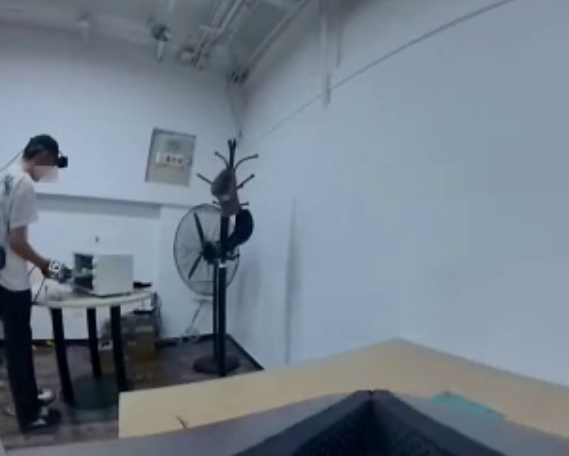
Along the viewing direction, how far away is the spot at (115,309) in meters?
1.97 m.
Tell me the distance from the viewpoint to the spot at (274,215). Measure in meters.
2.36 m.
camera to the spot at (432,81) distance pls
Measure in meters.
1.07 m.
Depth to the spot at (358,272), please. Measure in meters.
1.39 m.
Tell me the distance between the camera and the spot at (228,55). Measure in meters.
3.10 m.
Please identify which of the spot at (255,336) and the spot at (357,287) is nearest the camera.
The spot at (357,287).
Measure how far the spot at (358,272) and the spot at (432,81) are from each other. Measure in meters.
0.97 m.
